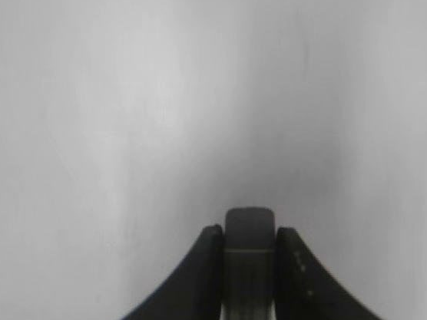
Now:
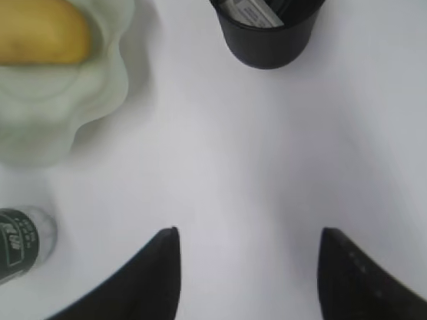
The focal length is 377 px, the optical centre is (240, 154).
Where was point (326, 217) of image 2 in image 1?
[210, 188]
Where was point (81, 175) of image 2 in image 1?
out of view
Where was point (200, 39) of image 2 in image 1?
out of view
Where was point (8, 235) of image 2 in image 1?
out of view
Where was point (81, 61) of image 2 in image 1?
out of view
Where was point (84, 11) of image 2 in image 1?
out of view
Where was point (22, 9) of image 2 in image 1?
out of view
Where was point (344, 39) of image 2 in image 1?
out of view
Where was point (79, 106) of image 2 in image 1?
out of view
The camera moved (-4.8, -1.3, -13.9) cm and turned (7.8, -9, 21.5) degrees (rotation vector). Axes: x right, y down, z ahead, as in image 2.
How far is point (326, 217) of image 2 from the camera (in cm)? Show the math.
Match in image 1: (210, 188)
Lens distortion: small
Without the rotation = (210, 188) rotated by (-7.8, 9, -21.5) degrees = (293, 238)
Disparity in x = 293 - 326 = -33 px
Pixels from centre = 293 - 240 = 53 px
Depth = (focal length * move right - pixels from centre * move ahead) / disparity = (377 * (-4.8) - 53 * (-13.9)) / (-33) = (-1809.6 - (-736.7)) / (-33) = -1072.9 / (-33) = 32.5 cm
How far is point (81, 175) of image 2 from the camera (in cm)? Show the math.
Match in image 1: out of view, so can't triangulate
Depth ≈ 34.1 cm
